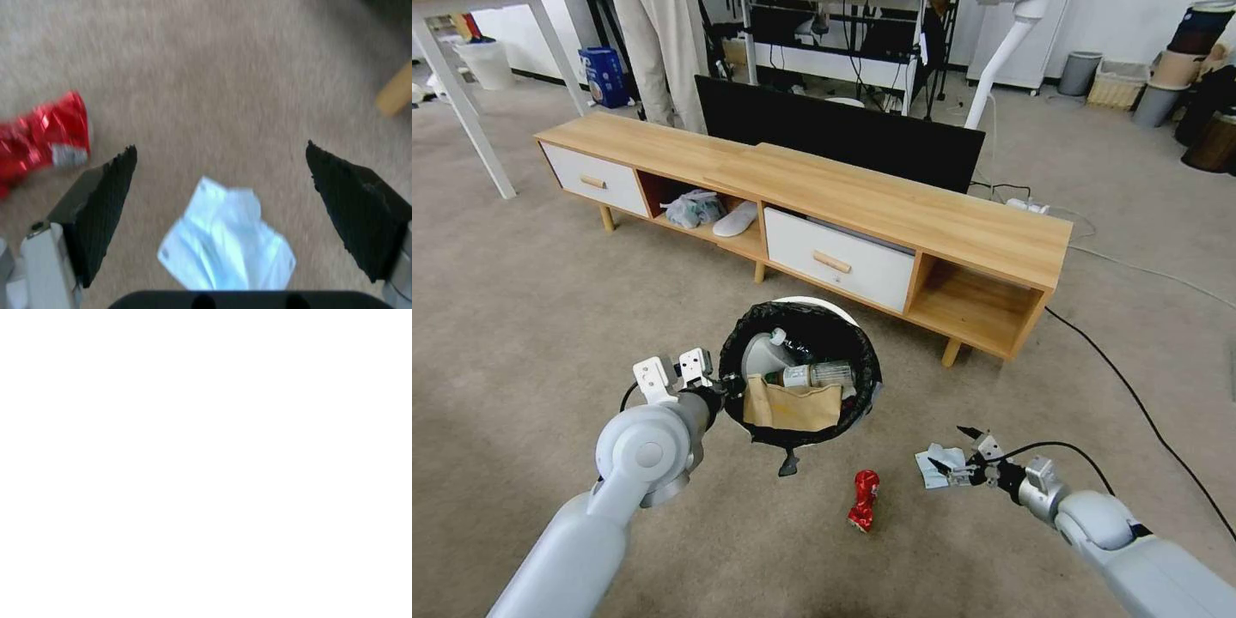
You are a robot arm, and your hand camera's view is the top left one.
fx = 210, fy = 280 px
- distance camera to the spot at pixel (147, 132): 10.7 in.
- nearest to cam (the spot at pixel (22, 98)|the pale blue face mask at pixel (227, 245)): The pale blue face mask at pixel (227, 245).
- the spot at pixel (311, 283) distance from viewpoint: 8.6 in.
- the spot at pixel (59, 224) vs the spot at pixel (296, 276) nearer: The spot at pixel (59, 224).
